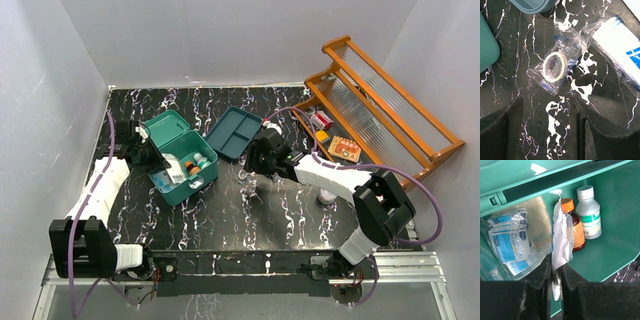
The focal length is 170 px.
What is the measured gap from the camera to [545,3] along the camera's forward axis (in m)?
0.181

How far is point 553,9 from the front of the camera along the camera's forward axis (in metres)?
0.209

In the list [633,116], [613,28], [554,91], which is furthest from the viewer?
[554,91]

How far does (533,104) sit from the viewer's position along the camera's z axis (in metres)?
0.248

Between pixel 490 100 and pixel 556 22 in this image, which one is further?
pixel 490 100

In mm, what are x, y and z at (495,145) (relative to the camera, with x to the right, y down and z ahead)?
(-28, 28, 74)

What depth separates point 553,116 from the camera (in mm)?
240

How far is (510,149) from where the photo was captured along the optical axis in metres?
0.101

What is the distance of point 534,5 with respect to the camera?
21.4 cm

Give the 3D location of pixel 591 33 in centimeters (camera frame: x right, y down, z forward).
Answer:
(3.1, -4.6, 17.5)

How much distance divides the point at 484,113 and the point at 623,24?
0.811 ft

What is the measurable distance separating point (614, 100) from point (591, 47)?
0.067 m

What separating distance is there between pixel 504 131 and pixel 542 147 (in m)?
0.187

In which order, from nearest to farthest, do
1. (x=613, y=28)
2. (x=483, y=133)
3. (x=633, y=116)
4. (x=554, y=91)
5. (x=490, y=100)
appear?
(x=483, y=133) → (x=613, y=28) → (x=633, y=116) → (x=554, y=91) → (x=490, y=100)

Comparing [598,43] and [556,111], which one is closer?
[598,43]

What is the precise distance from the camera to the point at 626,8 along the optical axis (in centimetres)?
18.0

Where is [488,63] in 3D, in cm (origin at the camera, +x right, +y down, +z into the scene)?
(-9.8, -2.2, 23.5)

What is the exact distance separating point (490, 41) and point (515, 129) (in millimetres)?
153

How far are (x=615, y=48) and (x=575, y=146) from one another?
0.324 feet

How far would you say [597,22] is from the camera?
169 millimetres

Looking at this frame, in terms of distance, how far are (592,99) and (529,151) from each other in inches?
5.32

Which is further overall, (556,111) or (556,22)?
(556,111)

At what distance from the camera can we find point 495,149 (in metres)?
0.074
